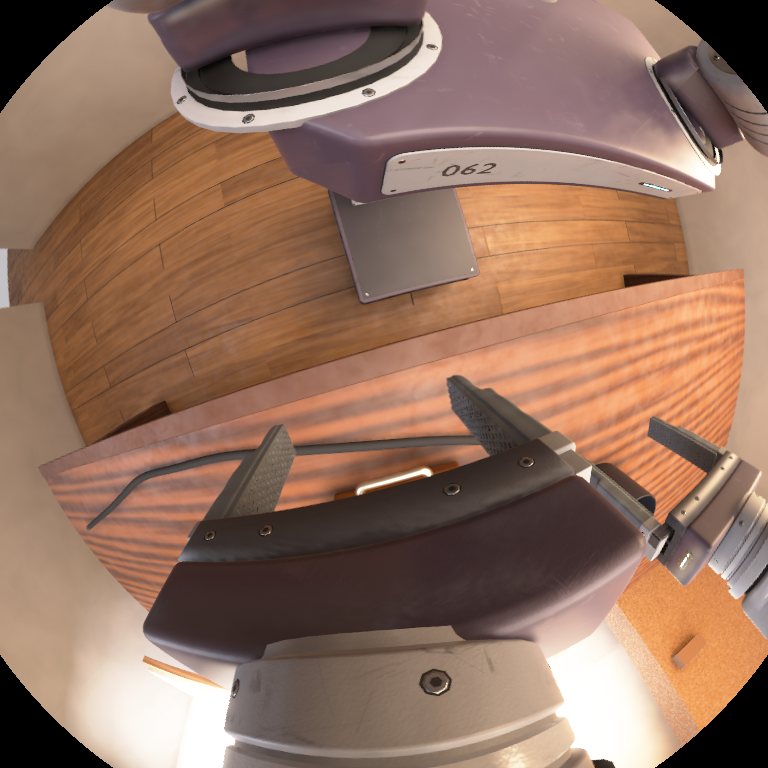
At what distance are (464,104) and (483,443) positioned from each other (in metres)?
0.163

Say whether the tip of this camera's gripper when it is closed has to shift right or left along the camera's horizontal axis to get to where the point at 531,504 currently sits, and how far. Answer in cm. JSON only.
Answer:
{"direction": "right", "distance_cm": 4.1}

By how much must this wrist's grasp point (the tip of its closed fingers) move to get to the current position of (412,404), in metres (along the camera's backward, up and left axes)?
(-0.222, -0.007, -0.051)

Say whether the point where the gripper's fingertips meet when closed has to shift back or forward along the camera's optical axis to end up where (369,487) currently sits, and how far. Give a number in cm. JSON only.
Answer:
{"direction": "forward", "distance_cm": 18.6}

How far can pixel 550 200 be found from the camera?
0.965 meters

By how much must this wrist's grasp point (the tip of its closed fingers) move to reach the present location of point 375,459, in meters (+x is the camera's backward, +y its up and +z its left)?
(-0.242, -0.094, 0.003)

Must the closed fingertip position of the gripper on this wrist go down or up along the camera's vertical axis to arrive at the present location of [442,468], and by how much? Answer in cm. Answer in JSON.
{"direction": "down", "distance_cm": 10.9}

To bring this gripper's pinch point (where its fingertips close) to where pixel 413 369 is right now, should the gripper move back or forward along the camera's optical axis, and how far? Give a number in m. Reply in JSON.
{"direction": "forward", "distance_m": 0.208}

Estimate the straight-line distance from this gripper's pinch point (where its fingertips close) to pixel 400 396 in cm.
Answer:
22.0

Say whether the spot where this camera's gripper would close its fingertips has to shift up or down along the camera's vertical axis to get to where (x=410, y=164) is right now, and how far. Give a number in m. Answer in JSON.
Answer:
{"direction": "up", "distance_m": 0.129}

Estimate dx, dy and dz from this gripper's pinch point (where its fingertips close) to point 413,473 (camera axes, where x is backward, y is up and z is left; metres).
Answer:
(-0.186, -0.099, -0.050)

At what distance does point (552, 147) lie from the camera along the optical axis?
9.4cm

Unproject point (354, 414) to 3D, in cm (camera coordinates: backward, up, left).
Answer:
(-40.3, -4.4, 4.2)

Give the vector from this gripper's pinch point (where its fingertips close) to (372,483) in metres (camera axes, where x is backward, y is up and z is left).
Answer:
(-0.186, -0.114, 0.005)

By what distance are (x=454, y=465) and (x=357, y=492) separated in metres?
0.155

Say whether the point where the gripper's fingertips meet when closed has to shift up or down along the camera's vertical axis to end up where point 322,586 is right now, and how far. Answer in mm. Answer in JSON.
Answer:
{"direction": "down", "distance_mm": 17}

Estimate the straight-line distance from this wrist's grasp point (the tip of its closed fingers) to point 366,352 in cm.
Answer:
20.2

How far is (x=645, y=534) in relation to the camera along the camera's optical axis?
0.380ft

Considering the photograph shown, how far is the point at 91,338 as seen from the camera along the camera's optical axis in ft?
3.099
